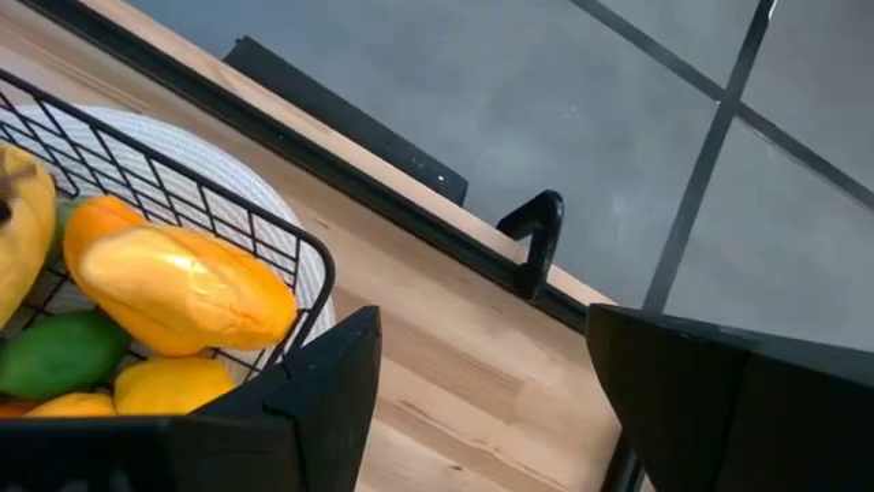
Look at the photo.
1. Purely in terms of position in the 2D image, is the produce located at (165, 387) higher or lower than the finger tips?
Lower.
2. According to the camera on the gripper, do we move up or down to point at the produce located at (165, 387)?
Down.
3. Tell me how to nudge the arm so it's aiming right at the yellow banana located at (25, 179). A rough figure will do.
26 centimeters to the left, 0 centimeters up.
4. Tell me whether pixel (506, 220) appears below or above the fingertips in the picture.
Above.
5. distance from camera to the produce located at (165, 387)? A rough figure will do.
27 centimeters.
